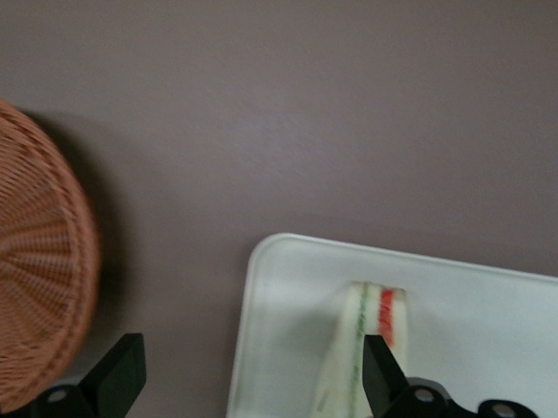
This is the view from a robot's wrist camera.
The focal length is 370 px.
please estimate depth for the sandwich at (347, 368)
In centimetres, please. About 27.1cm.
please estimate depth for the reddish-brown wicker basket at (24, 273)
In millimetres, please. About 348mm.
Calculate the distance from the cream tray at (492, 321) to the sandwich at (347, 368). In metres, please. About 0.145m.
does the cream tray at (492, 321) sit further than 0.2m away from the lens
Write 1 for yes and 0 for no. 1
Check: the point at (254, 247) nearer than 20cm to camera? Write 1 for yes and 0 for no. 0
